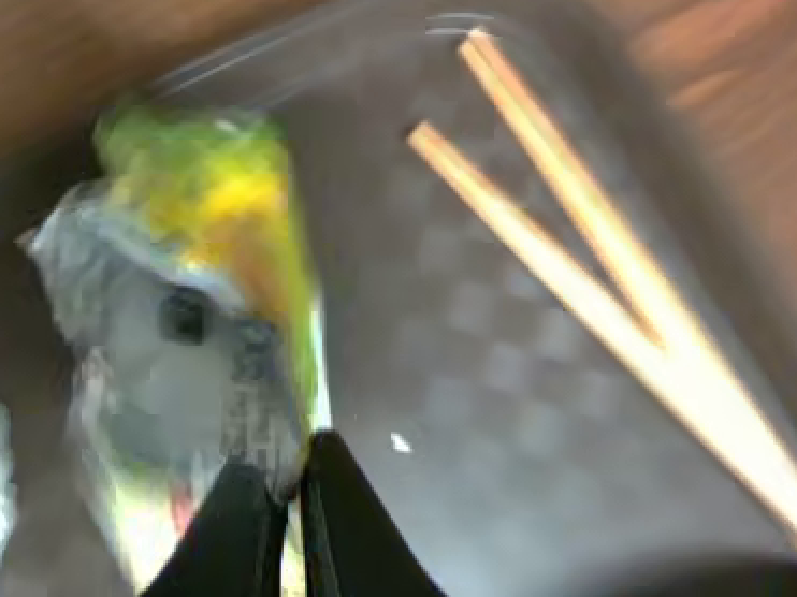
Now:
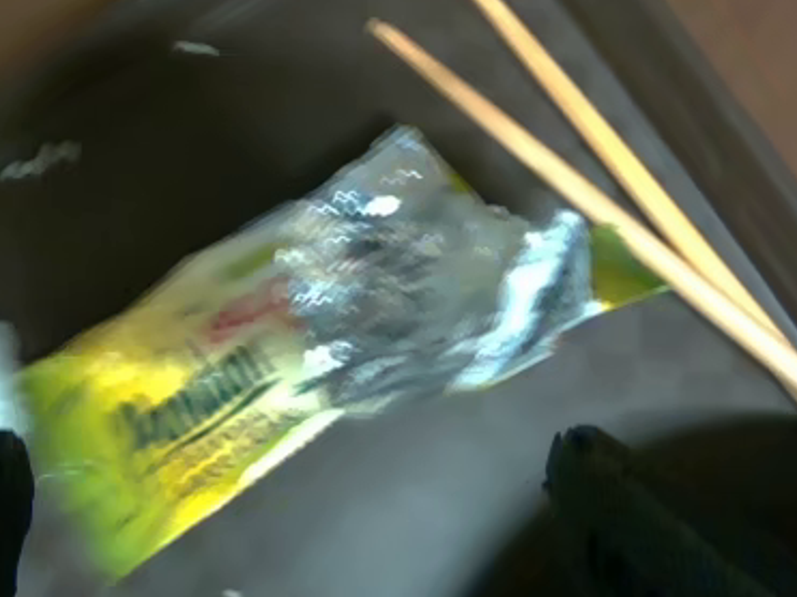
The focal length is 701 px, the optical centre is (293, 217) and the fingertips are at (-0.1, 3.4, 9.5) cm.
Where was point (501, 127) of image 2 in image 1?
[525, 242]
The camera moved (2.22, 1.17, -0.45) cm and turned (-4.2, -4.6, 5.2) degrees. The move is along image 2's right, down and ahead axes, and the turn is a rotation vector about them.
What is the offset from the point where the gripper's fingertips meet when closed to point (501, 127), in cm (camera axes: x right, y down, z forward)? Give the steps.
In image 1: (525, 242)
Lens distortion: small
Without the rotation = (525, 242) rotated by (4.2, 4.6, -5.2) degrees = (589, 166)
Shift in x = 589 − 501 = 88 px
Pixels from centre = 589 − 293 = 296 px
Depth = (focal length × move right − pixels from centre × move ahead) / shift = (701 × 2.22 − 296 × (-0.45)) / 88 = (1556.22 − (-133.2)) / 88 = 1689.42 / 88 = 19.2 cm
Right of the camera = (x − centre x) × depth / focal length = (501 − 293) × 19.2 / 701 = 5.7 cm
Down from the camera = (y − centre y) × depth / focal length = (127 − 217) × 19.2 / 701 = -2.5 cm
Offset = (right, down, depth) − fingertips = (5.7, -2.5, 19.2) − (-0.1, 3.4, 9.5) = (5.8, -5.9, 9.7) cm
Would closing now pinch that exact spot? no
